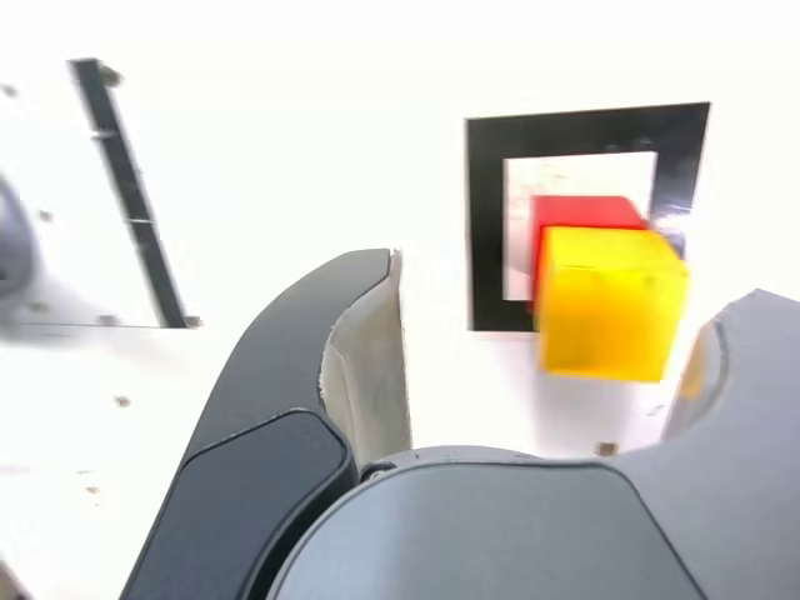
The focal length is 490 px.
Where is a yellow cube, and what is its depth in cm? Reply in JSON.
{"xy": [615, 284], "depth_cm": 15.1}
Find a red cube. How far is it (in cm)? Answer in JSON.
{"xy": [554, 211], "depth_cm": 20.2}
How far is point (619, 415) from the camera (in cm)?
26.5
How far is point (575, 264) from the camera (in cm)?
15.5
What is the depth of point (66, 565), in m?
0.463
